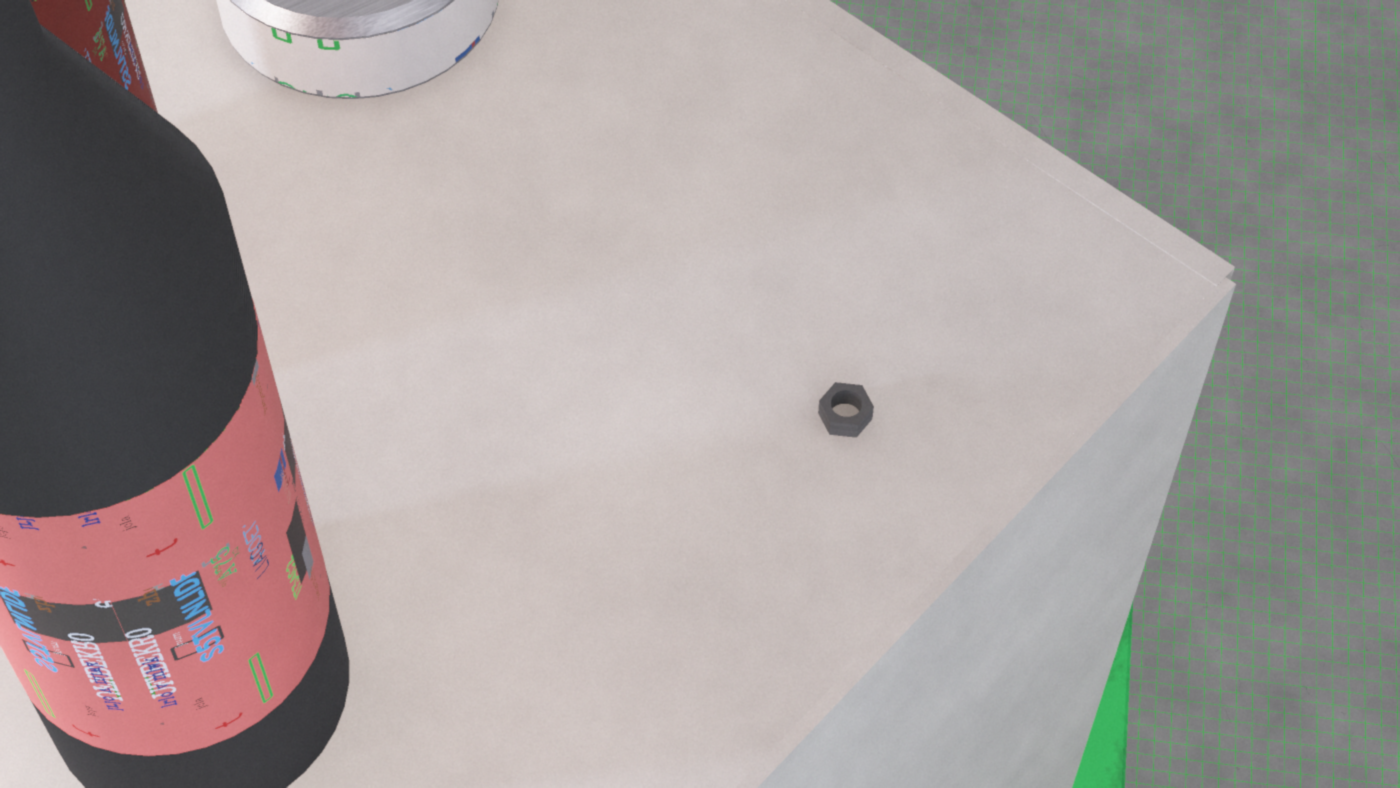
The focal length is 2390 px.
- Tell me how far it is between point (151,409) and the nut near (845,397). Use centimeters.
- That's roughly 24.8cm.
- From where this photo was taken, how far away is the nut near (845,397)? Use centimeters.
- 64.8cm, roughly.
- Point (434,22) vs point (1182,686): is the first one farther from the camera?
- nope
